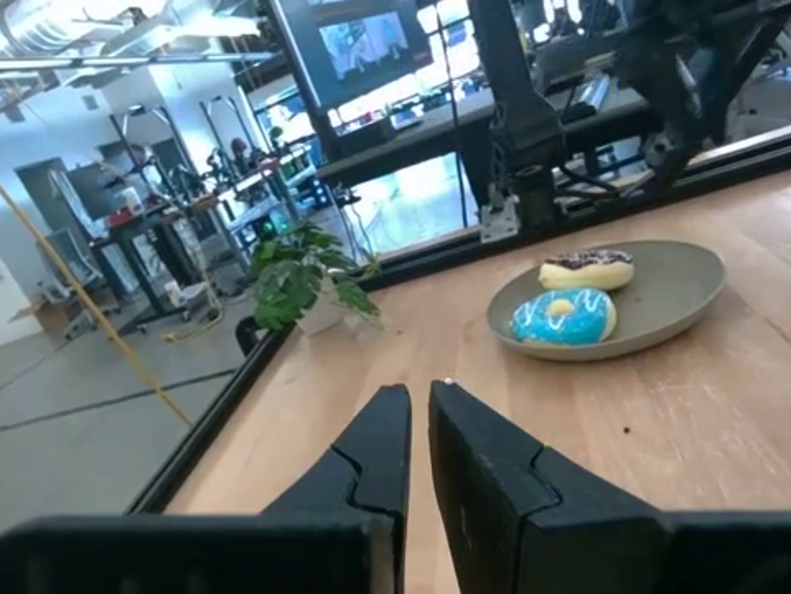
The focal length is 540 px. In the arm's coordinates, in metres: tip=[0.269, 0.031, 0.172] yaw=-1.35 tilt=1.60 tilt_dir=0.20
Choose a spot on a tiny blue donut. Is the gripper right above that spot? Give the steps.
Tiny blue donut: at (569, 315)
Going straight down, the gripper lands: below the image
Gap right in the image ≈ 0.114 m
Gap up in the image ≈ 0.311 m
Image right, in the arm's axes = (cos(yaw), sin(yaw)) = (cos(-1.35), sin(-1.35)) = (0.219, -0.976)
Image up, in the arm's axes = (-sin(yaw), cos(yaw)) = (0.976, 0.219)
Move = gap right × image right + gap up × image up = 0.114 × (0.219, -0.976) + 0.311 × (0.976, 0.219) = (0.329, -0.043) m
New position = tip + move = (0.269, 0.031) + (0.329, -0.043) = (0.598, -0.012) m
Distance to move = √(0.329² + (-0.043)²) = 0.332 m
Lined up (within 0.02 m)? 0.332 ≥ 0.02, so no
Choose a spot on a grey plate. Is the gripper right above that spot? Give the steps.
Grey plate: at (673, 291)
Going straight down, the gripper lands: below the image
Gap right in the image ≈ 0.206 m
Gap up in the image ≈ 0.329 m
Image right, in the arm's axes = (cos(yaw), sin(yaw)) = (cos(-1.35), sin(-1.35)) = (0.219, -0.976)
Image up, in the arm's axes = (-sin(yaw), cos(yaw)) = (0.976, 0.219)
Move = gap right × image right + gap up × image up = 0.206 × (0.219, -0.976) + 0.329 × (0.976, 0.219) = (0.366, -0.129) m
New position = tip + move = (0.269, 0.031) + (0.366, -0.129) = (0.635, -0.098) m
Distance to move = √(0.366² + (-0.129)²) = 0.388 m
Lined up (within 0.02 m)? 0.388 ≥ 0.02, so no
